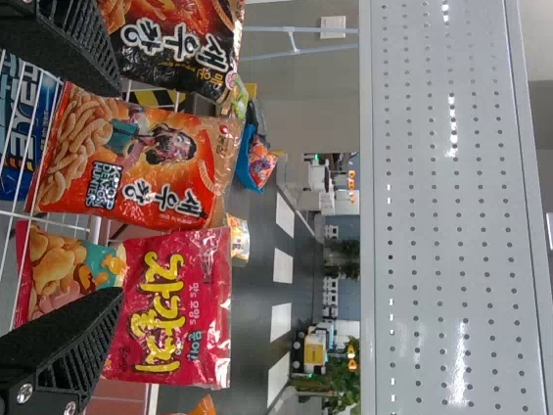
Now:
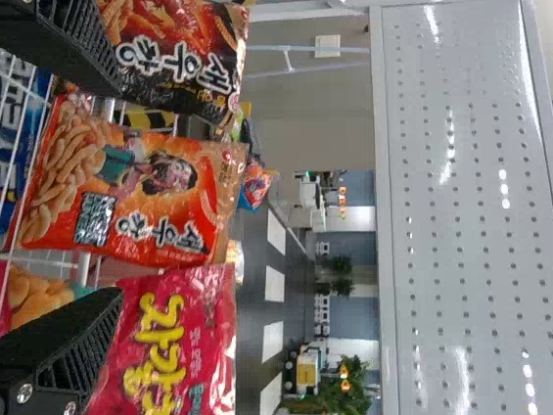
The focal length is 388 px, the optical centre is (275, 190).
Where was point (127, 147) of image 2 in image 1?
[132, 121]
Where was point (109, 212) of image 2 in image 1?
[116, 179]
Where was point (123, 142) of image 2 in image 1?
[129, 116]
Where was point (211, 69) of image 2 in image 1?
[209, 49]
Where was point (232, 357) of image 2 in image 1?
[228, 311]
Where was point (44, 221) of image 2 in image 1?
[59, 187]
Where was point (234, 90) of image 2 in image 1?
[231, 69]
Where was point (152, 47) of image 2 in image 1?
[154, 28]
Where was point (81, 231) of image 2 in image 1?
[92, 195]
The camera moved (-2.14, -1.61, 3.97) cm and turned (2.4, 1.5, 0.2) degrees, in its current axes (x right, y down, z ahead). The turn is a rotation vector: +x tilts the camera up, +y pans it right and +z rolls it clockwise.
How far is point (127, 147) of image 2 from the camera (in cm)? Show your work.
Match in image 1: (132, 121)
Lens distortion: small
With the camera's turn undone = (132, 121) rotated by (-2.4, -1.5, -0.2) degrees = (121, 138)
Disparity in y = 138 - 147 = -9 px, too small to triangulate
Depth by eye ≈ 41.2 cm
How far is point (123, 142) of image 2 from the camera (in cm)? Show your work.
Match in image 1: (129, 116)
Lens distortion: small
With the camera's turn undone = (129, 116) rotated by (-2.4, -1.5, -0.2) degrees = (118, 133)
Disparity in y = 133 - 142 = -9 px, too small to triangulate
Depth by eye ≈ 41.3 cm
